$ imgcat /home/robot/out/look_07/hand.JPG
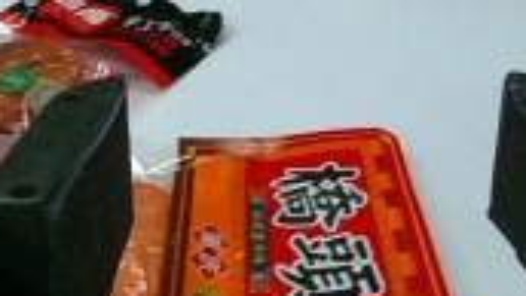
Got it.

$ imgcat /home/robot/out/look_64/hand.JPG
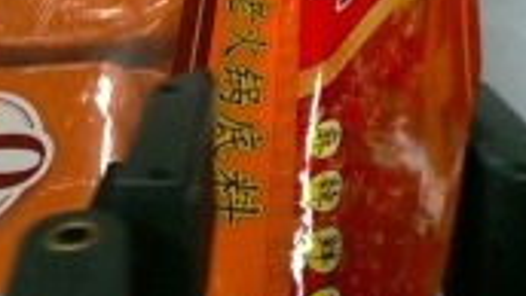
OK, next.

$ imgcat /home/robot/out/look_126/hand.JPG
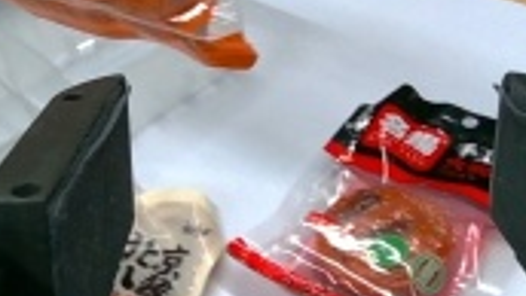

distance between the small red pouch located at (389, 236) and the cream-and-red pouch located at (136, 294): 5 inches.
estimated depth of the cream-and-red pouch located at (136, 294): 13 inches.
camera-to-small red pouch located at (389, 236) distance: 12 inches.
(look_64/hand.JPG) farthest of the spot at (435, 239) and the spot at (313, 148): The spot at (313, 148).
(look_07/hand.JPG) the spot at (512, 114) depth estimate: 4 inches.
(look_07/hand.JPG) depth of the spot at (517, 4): 15 inches.
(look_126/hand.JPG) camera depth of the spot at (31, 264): 3 inches.
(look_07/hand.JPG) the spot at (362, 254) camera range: 9 inches.
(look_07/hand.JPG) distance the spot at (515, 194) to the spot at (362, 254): 5 inches.
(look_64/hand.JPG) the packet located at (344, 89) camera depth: 5 inches.
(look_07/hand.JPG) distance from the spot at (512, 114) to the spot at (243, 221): 6 inches.
